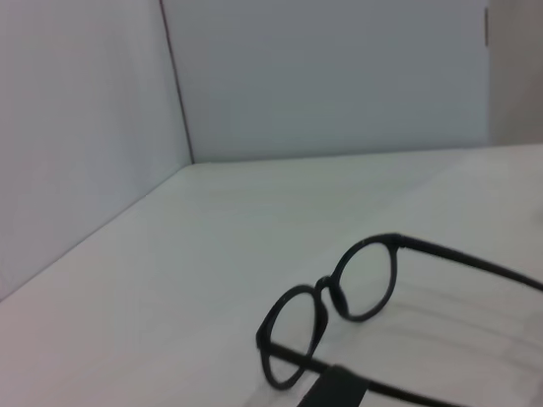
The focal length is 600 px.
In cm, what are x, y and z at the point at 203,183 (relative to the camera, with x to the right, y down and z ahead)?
(-8.5, -2.5, 75.4)

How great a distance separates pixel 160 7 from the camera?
2.547 feet

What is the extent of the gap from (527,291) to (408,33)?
1.309ft

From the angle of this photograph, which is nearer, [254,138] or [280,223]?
[280,223]

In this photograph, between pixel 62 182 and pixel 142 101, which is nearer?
pixel 62 182

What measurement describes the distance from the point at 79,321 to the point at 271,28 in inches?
17.77

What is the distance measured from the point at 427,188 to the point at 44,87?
38.9cm

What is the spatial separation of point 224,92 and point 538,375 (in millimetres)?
569

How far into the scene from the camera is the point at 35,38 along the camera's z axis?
552 millimetres

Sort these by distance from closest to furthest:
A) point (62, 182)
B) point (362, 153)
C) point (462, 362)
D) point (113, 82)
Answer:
point (462, 362) → point (62, 182) → point (113, 82) → point (362, 153)

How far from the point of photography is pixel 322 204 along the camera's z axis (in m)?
0.629

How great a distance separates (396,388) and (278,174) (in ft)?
1.470

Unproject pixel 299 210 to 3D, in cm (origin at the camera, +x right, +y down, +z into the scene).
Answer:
(2.9, 0.7, 62.0)

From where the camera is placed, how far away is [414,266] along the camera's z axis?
18.50 inches

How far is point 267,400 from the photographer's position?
34.2cm

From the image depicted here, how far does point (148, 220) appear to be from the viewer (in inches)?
25.74

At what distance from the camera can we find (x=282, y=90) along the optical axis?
0.779 meters

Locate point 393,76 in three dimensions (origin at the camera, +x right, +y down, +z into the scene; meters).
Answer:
(0.149, -0.155, 0.737)

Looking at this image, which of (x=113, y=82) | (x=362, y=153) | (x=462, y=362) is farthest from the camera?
(x=362, y=153)

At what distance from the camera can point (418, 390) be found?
332 mm

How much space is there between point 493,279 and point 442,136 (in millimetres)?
349

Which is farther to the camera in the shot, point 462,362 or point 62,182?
point 62,182

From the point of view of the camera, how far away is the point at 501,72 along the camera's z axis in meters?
0.712
